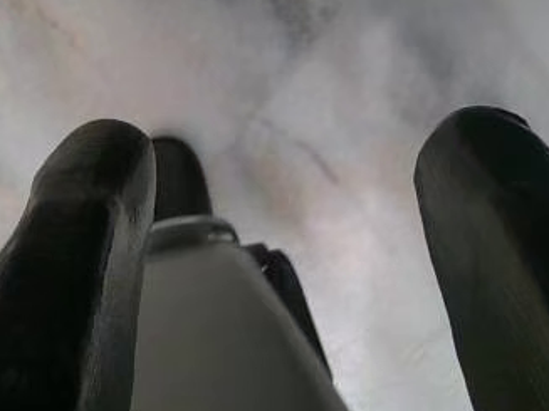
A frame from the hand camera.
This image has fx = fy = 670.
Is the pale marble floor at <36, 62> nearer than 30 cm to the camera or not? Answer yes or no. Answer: No.
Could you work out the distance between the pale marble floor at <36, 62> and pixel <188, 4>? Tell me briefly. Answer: Approximately 14.4 cm.
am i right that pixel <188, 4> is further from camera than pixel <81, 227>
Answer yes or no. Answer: Yes.
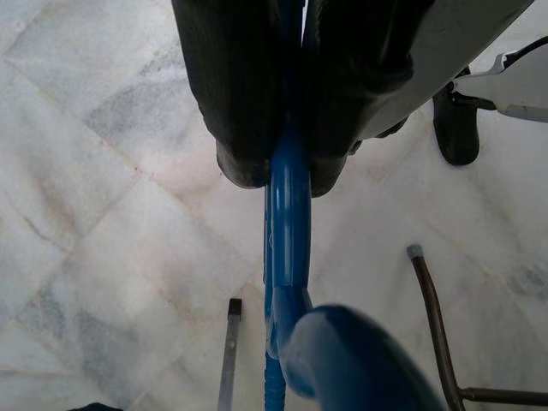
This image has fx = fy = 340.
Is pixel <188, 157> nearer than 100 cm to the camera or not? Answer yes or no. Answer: Yes.
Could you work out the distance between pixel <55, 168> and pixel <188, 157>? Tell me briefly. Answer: Approximately 24.1 cm.
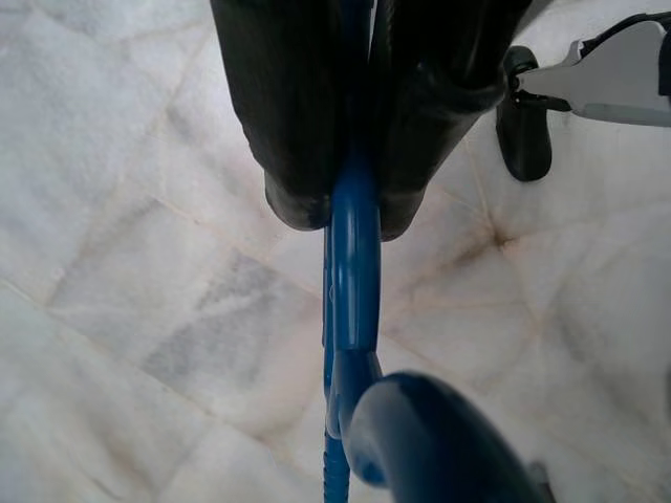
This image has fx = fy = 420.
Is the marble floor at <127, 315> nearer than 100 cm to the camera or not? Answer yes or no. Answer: Yes.
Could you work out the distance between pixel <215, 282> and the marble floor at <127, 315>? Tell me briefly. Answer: Approximately 15.0 cm.
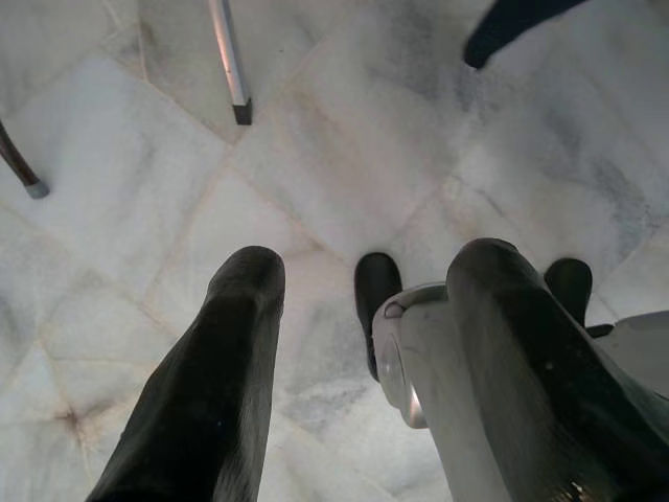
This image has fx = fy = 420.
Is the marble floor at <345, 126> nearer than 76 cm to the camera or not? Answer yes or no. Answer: Yes.
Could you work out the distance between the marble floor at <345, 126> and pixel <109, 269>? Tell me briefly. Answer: Approximately 41.4 cm.
